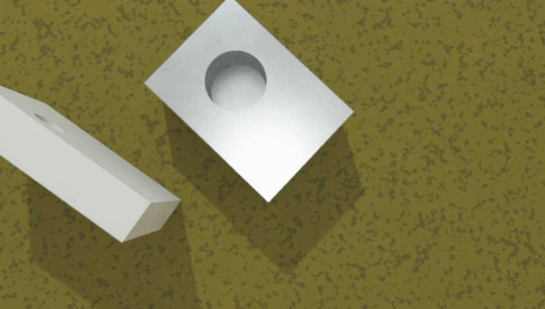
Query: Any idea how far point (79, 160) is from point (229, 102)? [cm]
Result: Roughly 10 centimeters.
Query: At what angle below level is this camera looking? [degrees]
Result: Roughly 86 degrees.
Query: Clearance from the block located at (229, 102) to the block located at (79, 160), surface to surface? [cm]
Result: Roughly 4 centimeters.
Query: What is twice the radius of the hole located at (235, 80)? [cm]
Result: Roughly 3 centimeters.
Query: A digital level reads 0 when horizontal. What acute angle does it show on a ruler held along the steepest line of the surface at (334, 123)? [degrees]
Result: Roughly 0 degrees.
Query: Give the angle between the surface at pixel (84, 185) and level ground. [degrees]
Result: Roughly 0 degrees.
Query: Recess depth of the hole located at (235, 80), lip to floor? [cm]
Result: Roughly 3 centimeters.
